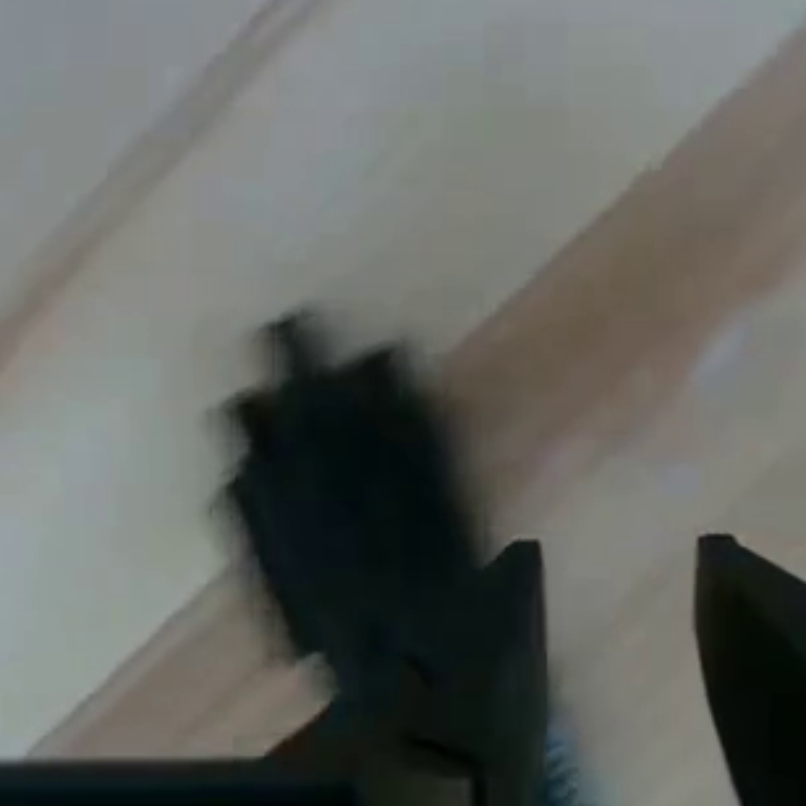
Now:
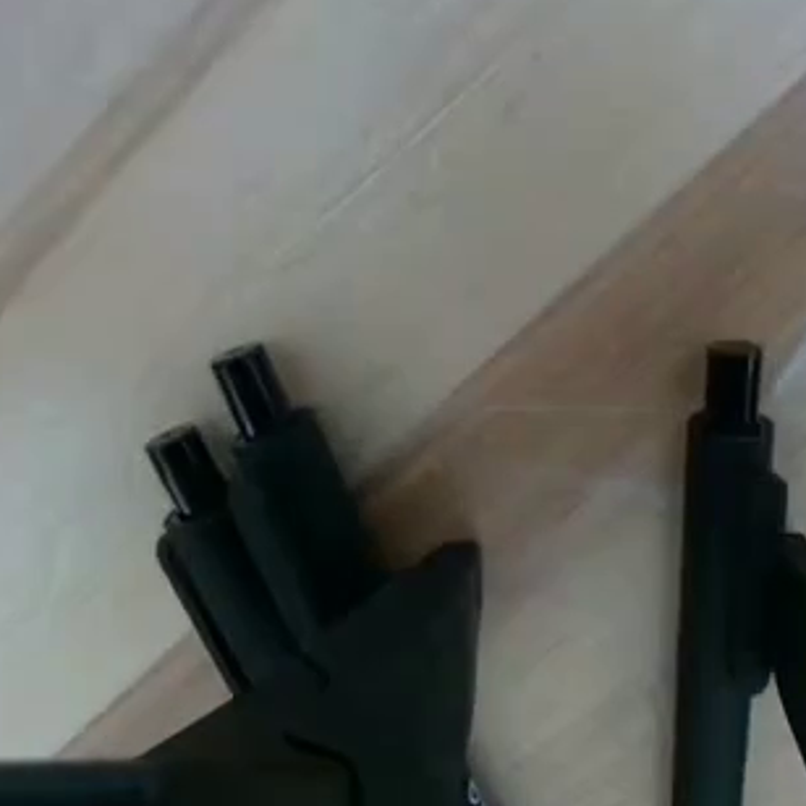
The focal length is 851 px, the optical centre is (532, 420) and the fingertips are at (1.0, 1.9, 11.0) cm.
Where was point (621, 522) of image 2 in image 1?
[580, 483]
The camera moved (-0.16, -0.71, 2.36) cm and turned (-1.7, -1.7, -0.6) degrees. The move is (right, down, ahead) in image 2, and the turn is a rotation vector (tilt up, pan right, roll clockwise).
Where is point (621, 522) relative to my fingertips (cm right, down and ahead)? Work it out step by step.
In image 1: (580, 483)
Lens distortion: small
Corrected for the turn = (580, 483) rotated by (1.7, 1.7, 0.6) degrees = (605, 458)
Disparity in y = 458 - 522 = -64 px
Pixels from centre = 458 - 420 = 38 px
Depth = (focal length * move down - pixels from centre * move ahead) / disparity = (851 * (-0.71) - 38 * 2.36) / (-64) = (-604.21 - 89.68) / (-64) = -693.89 / (-64) = 10.8 cm
Right of the camera = (x - centre x) * depth / focal length = (621 - 532) * 10.8 / 851 = 1.1 cm
Down from the camera = (y - centre y) * depth / focal length = (522 - 420) * 10.8 / 851 = 1.3 cm
Offset = (right, down, depth) - fingertips = (1.1, 1.3, 10.8) - (1.0, 1.9, 11.0) = (0.1, -0.6, -0.2) cm
Would the fingertips close on that exact spot? yes
